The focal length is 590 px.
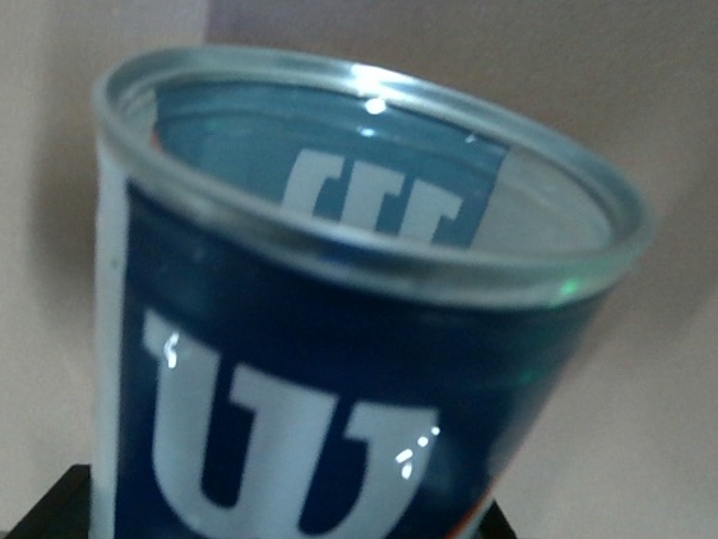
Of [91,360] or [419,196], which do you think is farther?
[91,360]

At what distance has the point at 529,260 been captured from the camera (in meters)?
0.120

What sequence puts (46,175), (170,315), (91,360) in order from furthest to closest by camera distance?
(91,360) → (46,175) → (170,315)

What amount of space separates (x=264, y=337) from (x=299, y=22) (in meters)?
0.058

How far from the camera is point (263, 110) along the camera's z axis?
0.365ft

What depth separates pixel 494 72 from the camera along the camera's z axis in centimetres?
11.2

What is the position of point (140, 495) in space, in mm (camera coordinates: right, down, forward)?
(-43, 45, 112)

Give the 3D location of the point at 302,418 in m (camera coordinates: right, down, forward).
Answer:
(-0.010, 0.027, 0.105)

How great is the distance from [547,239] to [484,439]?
0.148 feet

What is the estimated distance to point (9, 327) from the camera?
144 millimetres

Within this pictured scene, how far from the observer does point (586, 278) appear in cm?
12.7

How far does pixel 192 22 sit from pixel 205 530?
9.6 centimetres

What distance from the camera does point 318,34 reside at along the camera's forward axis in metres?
0.109

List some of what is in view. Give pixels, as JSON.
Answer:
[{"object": "clear can", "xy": [339, 351]}]

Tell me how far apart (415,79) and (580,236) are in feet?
0.153

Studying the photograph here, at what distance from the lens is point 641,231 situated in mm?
126

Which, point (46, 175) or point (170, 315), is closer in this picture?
point (170, 315)

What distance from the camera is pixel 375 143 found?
11.4 cm
